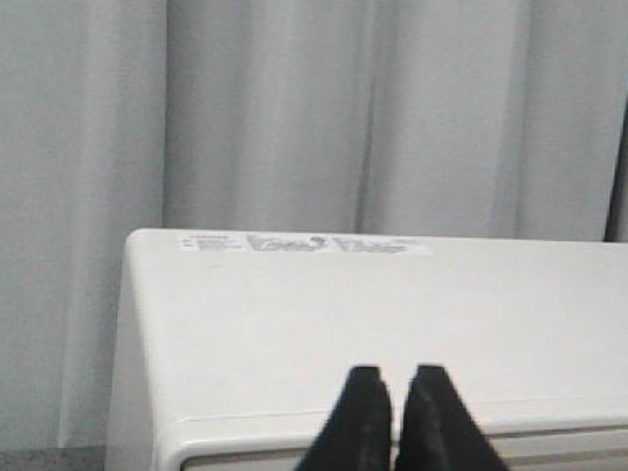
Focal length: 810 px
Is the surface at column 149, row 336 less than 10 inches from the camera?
no
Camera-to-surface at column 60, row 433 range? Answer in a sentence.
The surface at column 60, row 433 sits about 24.4 inches away.
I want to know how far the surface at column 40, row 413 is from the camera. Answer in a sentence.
That's 24.5 inches.
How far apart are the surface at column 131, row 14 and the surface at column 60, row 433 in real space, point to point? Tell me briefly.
approx 12.1 inches
